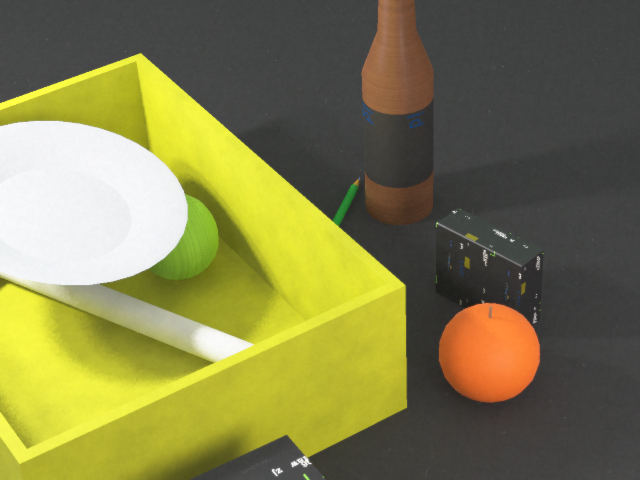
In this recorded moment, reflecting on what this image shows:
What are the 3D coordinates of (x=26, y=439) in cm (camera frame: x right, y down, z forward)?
(-22.0, 15.0, 117.1)

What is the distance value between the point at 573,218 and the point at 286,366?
38.5 centimetres

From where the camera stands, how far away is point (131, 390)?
3.964ft

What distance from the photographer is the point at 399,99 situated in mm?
1286

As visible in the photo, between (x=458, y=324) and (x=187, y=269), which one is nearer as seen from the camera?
(x=458, y=324)

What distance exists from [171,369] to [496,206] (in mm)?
340

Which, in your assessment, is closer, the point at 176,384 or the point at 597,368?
the point at 176,384

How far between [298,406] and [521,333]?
0.176 metres

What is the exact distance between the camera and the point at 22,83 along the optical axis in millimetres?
1578

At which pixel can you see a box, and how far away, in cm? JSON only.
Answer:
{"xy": [487, 265], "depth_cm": 122.6}

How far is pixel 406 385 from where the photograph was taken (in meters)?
1.171

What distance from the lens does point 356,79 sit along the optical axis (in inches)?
61.31

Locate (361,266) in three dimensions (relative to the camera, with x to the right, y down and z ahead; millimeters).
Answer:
(30, 19, 1139)

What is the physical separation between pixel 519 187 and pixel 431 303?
18.0 centimetres

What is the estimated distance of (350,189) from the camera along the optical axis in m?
1.398

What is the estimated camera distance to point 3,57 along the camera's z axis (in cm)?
162.0

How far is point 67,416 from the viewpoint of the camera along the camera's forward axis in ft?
3.899
